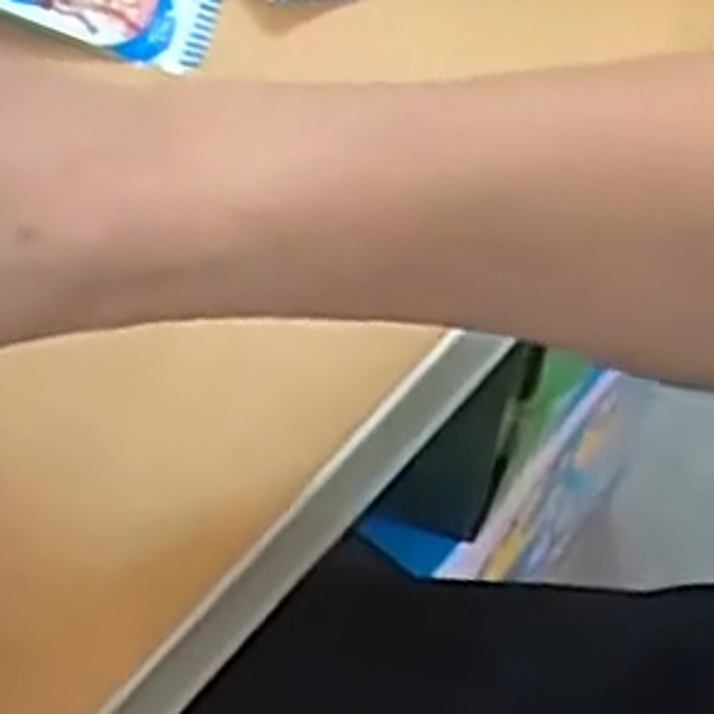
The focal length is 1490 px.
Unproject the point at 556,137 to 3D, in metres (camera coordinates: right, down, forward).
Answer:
(0.044, -0.049, 0.329)

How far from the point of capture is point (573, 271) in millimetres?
335

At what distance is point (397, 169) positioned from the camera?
0.311 metres

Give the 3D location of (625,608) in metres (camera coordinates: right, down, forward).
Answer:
(0.096, 0.088, 0.549)

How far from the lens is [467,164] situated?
318 mm

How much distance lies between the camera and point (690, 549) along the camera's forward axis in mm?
1101

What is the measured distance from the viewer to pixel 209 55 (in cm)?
49.1

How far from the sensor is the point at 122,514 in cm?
39.7

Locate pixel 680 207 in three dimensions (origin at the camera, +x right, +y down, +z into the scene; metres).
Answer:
(0.072, -0.034, 0.334)

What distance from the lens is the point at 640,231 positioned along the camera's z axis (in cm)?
33.4

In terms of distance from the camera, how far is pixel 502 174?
12.68 inches

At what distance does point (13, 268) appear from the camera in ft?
0.913
